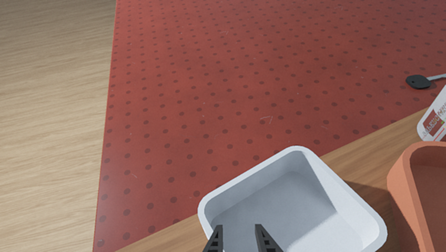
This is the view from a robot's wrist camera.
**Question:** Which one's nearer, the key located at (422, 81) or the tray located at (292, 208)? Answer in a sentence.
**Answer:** Looking at the key located at (422, 81) and the tray located at (292, 208), what sits nearer the lens is the tray.

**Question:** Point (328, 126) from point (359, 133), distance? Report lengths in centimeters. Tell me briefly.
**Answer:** Point (328, 126) and point (359, 133) sit about 3.5 centimeters from each other.

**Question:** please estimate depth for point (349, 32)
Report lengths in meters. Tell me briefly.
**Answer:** The distance from the camera to point (349, 32) is 0.435 meters.

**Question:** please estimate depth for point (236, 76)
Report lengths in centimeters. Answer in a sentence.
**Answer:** The estimated depth of point (236, 76) from the camera is 38.8 centimeters.

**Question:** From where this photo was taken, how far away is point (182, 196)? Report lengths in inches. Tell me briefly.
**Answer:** The z-distance from the camera to point (182, 196) is 10.5 inches.

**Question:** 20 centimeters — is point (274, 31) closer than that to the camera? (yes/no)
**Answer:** No

